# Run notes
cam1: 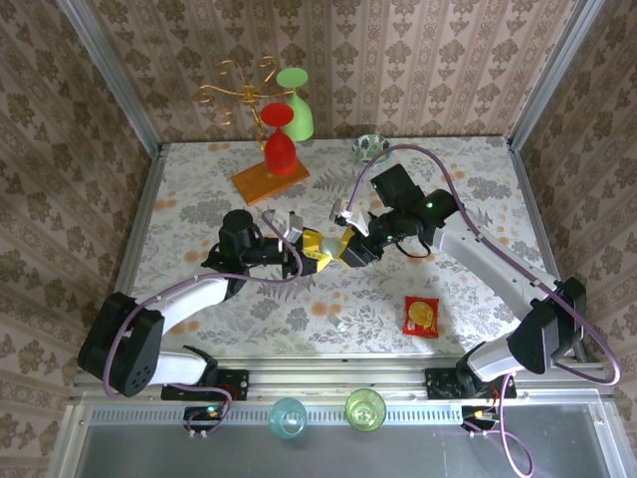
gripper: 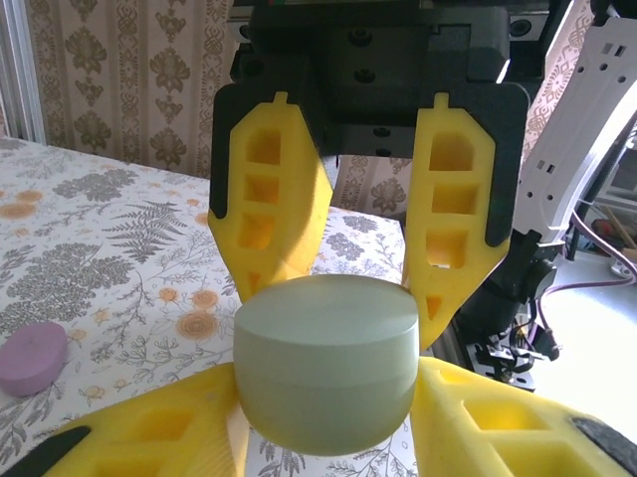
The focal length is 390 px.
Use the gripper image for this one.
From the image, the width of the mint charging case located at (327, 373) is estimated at 36 mm.
